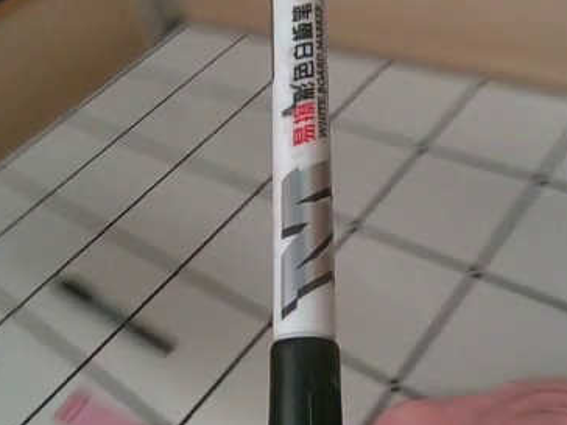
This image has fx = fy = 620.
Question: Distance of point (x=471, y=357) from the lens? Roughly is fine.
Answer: 37 centimetres

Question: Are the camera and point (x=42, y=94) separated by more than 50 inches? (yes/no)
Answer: no

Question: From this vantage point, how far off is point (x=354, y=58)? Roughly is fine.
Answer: 64 centimetres

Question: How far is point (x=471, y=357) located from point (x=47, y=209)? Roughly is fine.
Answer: 41 centimetres

